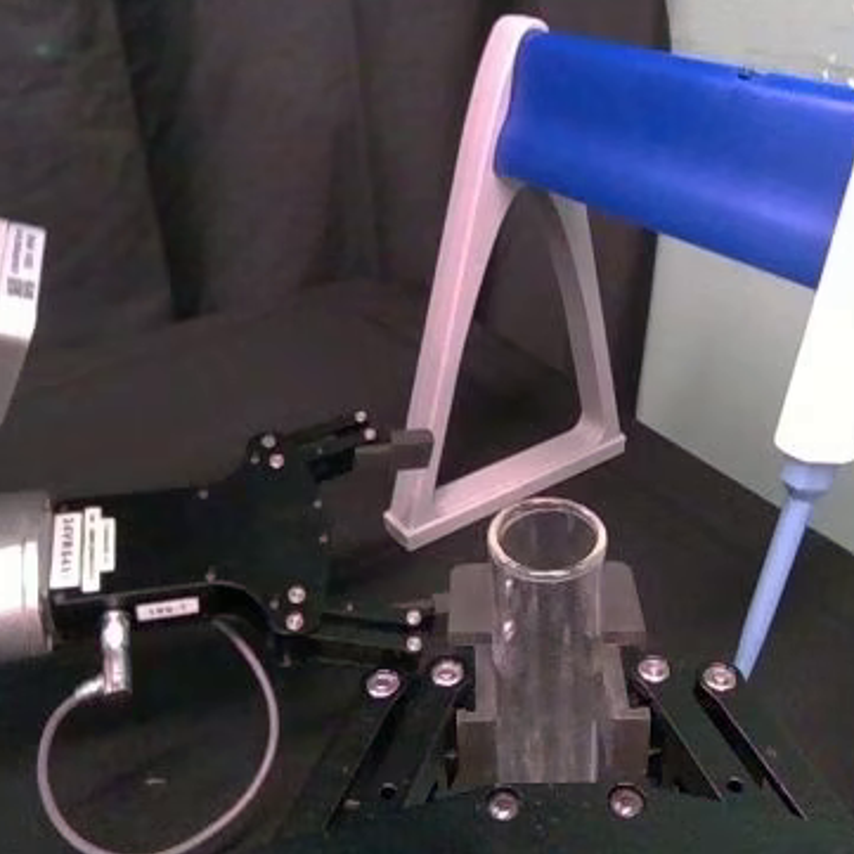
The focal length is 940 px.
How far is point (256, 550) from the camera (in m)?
0.337
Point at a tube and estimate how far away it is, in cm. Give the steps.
Pixel: (545, 540)
Endpoints: (493, 639), (599, 639)
Size in the image = 599 - 493 = 106 px
Physical size ≈ 1.6 cm
Depth = focal length × physical size / size in the image = 940 × 1.6 / 106 = 14.2 cm
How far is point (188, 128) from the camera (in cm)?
73.5
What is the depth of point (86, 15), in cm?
64.9
